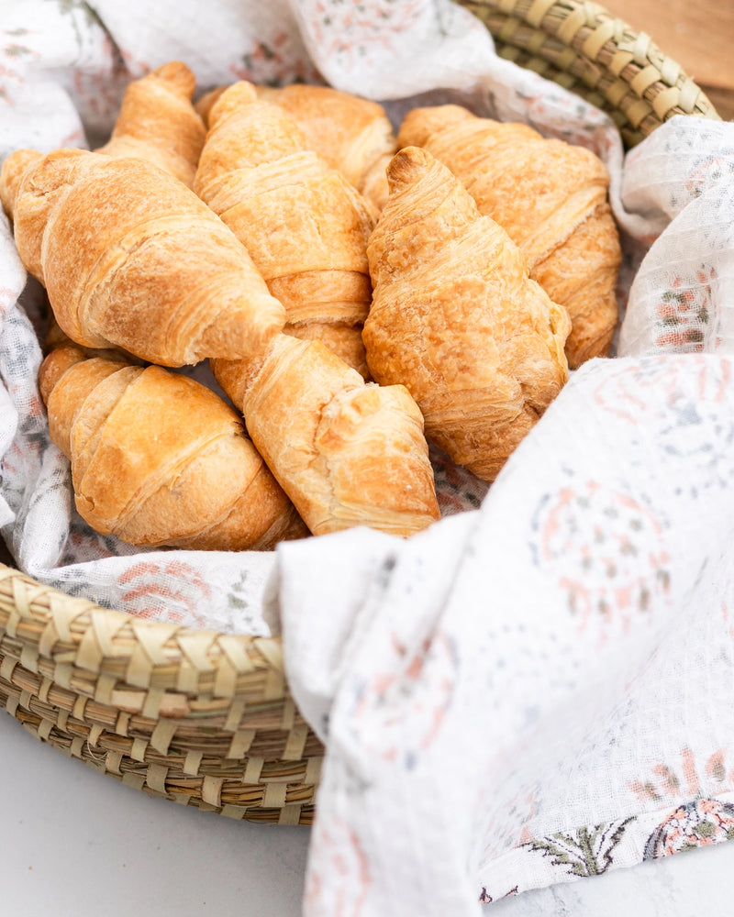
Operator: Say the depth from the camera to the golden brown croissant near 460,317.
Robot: Approximately 42.1 cm
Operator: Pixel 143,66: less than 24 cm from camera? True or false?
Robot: False
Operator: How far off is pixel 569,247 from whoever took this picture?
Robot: Approximately 46.3 cm
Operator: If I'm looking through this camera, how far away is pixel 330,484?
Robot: Approximately 40.6 cm
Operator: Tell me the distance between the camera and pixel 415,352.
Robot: Approximately 42.6 cm
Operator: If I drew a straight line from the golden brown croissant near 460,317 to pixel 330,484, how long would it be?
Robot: Approximately 7.1 cm
